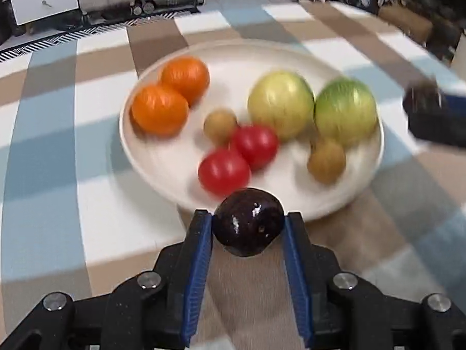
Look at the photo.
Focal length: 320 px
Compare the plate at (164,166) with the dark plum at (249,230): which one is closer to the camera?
The dark plum is nearer the lens.
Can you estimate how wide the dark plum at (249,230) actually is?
I'd estimate 2.9 cm.
